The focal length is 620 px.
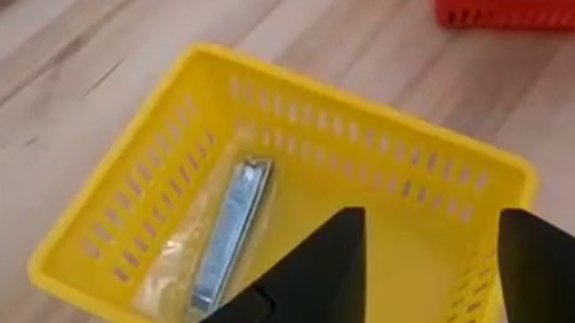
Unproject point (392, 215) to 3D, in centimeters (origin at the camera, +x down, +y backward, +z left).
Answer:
(2.4, -28.0, -4.8)

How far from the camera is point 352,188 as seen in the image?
286 mm

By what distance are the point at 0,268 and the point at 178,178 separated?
0.279 feet

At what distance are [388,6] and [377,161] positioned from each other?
0.118 meters

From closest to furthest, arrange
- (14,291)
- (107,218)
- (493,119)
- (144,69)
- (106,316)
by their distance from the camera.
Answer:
(106,316)
(107,218)
(14,291)
(493,119)
(144,69)

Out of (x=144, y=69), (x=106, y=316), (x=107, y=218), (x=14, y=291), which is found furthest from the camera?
(x=144, y=69)

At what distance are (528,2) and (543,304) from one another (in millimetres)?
258

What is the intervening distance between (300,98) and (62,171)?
123 mm

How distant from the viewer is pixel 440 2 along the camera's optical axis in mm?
307

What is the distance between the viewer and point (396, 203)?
280 millimetres

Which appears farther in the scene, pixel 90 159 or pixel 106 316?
pixel 90 159

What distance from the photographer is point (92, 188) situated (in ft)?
0.773

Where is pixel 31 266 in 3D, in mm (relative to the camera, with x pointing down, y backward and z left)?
(35, -222, 84)

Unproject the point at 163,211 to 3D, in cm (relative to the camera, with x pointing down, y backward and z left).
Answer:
(2.0, -27.1, 5.1)

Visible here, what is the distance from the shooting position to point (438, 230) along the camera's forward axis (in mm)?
274

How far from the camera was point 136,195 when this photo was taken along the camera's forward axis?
0.838ft

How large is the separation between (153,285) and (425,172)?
0.400 ft

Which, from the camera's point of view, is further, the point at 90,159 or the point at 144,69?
the point at 144,69

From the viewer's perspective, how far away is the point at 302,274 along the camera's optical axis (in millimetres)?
80

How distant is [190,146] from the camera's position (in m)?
0.274

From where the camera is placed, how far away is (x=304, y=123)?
10.65 inches

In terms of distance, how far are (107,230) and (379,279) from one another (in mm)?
111

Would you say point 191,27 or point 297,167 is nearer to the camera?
point 297,167
